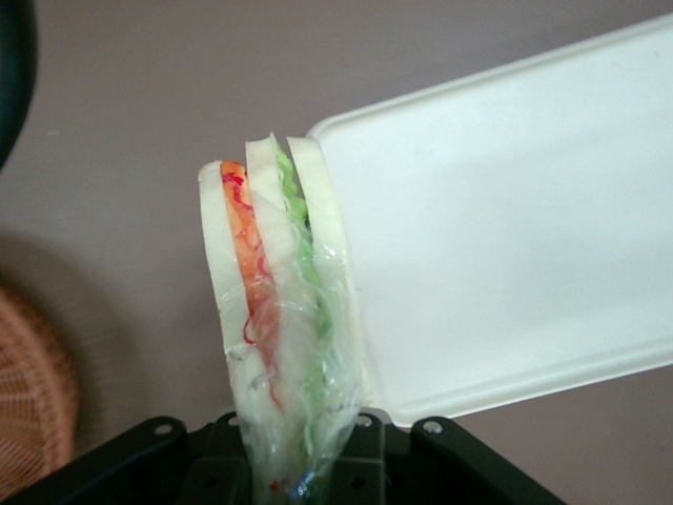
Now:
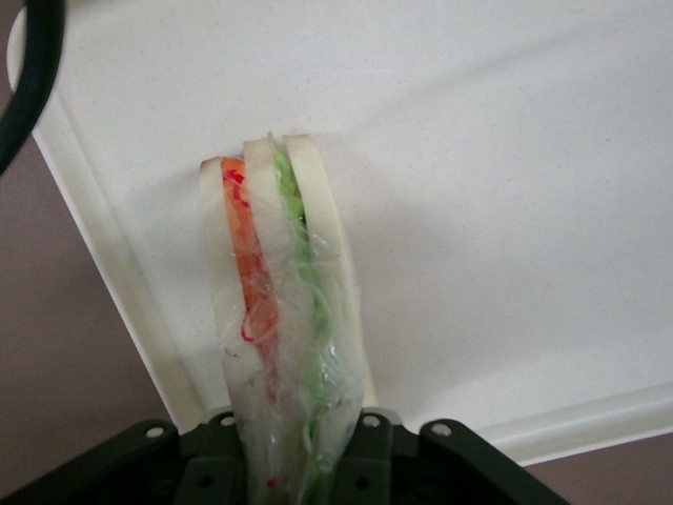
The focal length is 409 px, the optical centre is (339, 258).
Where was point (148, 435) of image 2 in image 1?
on the gripper
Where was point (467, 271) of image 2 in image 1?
[536, 269]
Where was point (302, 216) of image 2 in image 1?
moved
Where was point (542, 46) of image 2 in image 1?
[577, 150]
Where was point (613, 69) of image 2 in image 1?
[615, 163]
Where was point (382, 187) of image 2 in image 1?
[490, 220]
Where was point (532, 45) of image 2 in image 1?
[573, 149]
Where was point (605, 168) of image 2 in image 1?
[612, 213]
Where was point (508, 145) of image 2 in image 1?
[560, 199]
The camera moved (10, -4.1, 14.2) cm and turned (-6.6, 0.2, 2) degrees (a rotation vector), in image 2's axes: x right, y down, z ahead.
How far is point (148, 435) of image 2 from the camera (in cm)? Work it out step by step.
In image 1: it moves with the camera, so can't triangulate
Depth ≈ 11.0 cm
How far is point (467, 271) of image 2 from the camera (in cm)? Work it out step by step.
In image 1: (536, 269)
Lens distortion: small
With the camera's turn undone = (536, 269) rotated by (6.6, -0.2, -2) degrees = (535, 215)
Disparity in x = 535 - 467 = 68 px
Pixels from centre = 535 - 339 = 196 px
Depth = (focal length * move right - pixels from centre * move ahead) / disparity = (409 * 10 - 196 * 14.2) / 68 = (4090 - 2783.2) / 68 = 1306.8 / 68 = 19.2 cm
